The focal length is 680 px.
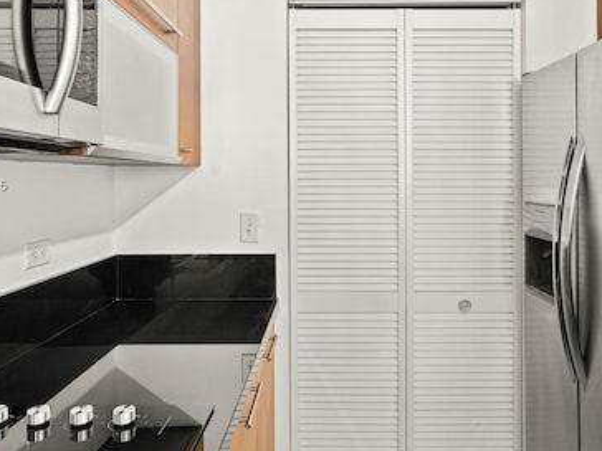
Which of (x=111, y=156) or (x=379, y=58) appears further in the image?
(x=379, y=58)

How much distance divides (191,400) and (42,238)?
0.81 metres

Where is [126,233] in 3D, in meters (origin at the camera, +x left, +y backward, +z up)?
(0.68, -2.66, -0.03)

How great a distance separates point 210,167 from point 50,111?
65.9 inches

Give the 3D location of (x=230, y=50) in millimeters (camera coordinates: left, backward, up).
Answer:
(273, -2609, 683)

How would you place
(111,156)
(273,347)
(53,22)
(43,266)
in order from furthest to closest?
(273,347) > (43,266) > (111,156) > (53,22)

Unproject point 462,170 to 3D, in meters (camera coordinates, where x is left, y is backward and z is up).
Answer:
(-0.62, -2.59, 0.21)

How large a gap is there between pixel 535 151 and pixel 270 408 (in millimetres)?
1291

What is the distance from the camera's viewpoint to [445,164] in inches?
102

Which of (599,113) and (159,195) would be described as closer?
(599,113)

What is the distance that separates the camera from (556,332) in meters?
2.13

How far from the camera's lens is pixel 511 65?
2557mm

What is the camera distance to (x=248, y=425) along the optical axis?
177 centimetres

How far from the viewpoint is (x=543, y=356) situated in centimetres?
228

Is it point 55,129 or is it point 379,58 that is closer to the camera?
point 55,129

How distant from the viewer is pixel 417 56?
2.57 m

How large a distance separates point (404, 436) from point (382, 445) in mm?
90

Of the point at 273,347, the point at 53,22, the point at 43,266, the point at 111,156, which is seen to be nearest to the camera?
the point at 53,22

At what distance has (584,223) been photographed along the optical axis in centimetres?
181

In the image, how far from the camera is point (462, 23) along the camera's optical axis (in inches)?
100

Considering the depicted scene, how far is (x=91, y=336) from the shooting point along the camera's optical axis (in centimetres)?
205

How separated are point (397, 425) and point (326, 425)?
28cm

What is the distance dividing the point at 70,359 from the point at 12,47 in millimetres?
1064
